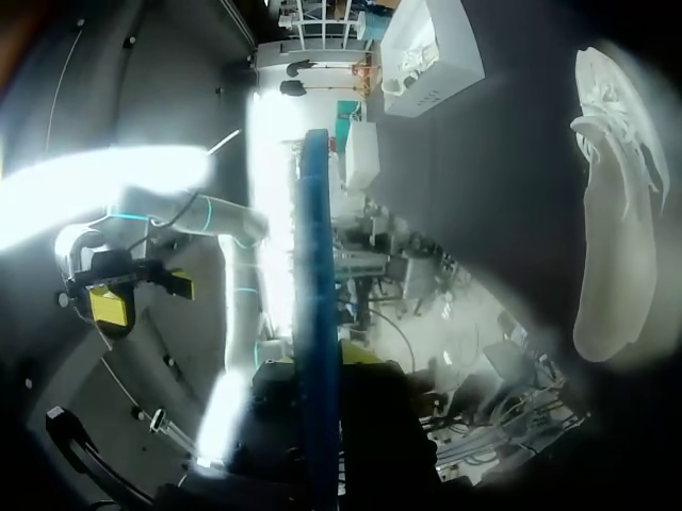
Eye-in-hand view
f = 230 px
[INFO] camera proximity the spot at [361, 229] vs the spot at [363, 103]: The spot at [363, 103]
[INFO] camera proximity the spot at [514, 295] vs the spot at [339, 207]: The spot at [514, 295]
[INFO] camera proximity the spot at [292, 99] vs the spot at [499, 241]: The spot at [499, 241]
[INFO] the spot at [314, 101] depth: 12.3 feet
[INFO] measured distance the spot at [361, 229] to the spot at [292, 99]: 10.1 feet
